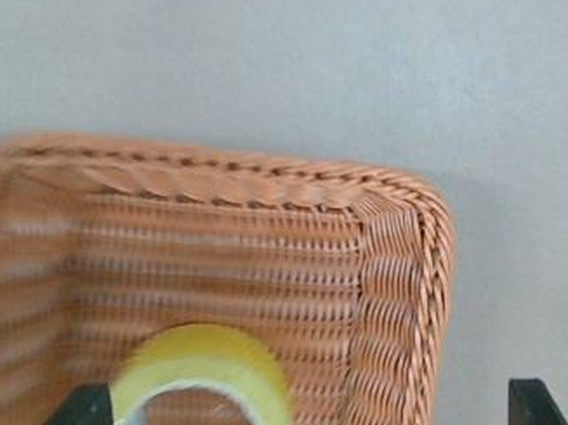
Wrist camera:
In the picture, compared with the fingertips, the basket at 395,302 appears higher.
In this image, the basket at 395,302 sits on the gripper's right.
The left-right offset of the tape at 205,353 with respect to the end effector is 2.7 inches left.
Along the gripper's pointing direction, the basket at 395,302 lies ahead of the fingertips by 8.2 inches.
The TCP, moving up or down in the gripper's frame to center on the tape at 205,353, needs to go 2.9 inches down.
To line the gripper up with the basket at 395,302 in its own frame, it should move 1.4 inches right and 2.0 inches down.
